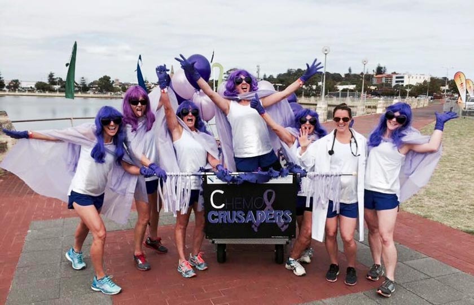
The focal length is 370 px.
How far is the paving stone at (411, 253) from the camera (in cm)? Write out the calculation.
Endpoints: (396, 244), (427, 256)
Real size ~ 38.3 cm
Size in the image = sqrt((427 - 396)**2 + (256 - 244)**2) = 33 px
Depth = focal length * real size / size in the image = 370 * 38.3 / 33 = 429.4 cm
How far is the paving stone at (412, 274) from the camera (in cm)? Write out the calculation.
Endpoints: (398, 262), (427, 278)
Real size ~ 33.5 cm
Size in the image = sqrt((427 - 398)**2 + (278 - 262)**2) = 33 px
Depth = focal length * real size / size in the image = 370 * 33.5 / 33 = 375.6 cm
